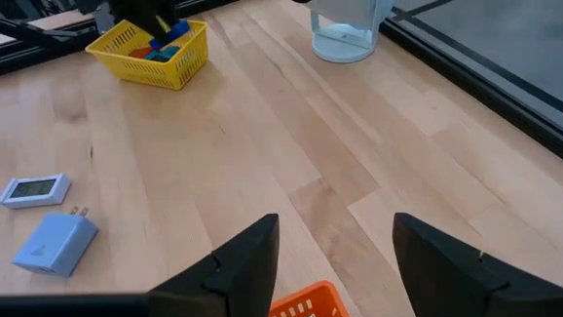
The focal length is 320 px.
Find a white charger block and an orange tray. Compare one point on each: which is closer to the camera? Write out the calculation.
White charger block: pixel (51, 253), depth ≈ 29.9 cm
Orange tray: pixel (317, 302), depth ≈ 23.9 cm
Depths: 23.9 < 29.9
Answer: orange tray
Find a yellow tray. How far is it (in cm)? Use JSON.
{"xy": [168, 74], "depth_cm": 45.8}
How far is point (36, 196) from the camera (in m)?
0.360
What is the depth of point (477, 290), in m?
0.061
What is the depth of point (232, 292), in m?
0.061
